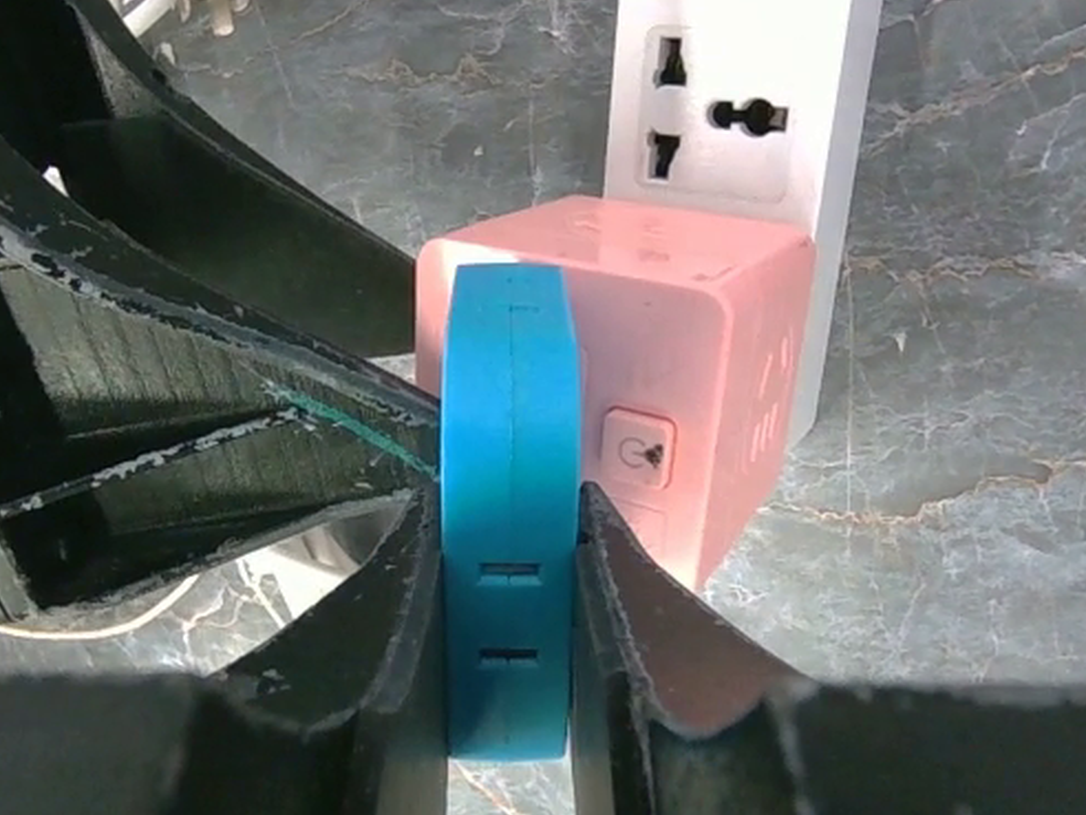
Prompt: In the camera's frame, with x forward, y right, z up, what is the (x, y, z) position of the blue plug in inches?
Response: (4.4, -0.1, -0.4)

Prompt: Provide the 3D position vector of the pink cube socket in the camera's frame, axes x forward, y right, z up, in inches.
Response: (6.0, 1.0, 0.2)

